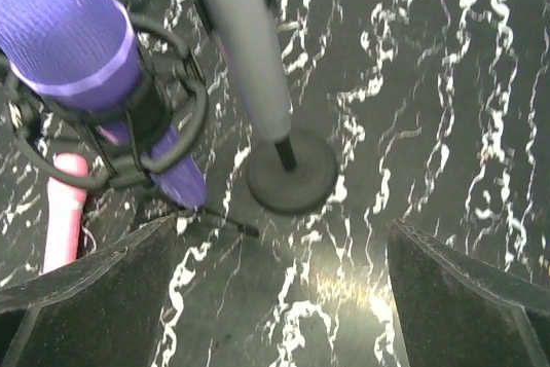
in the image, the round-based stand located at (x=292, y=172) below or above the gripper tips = above
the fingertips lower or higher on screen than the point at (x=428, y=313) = higher
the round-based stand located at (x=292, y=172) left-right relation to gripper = right
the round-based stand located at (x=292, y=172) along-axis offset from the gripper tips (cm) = 22.5
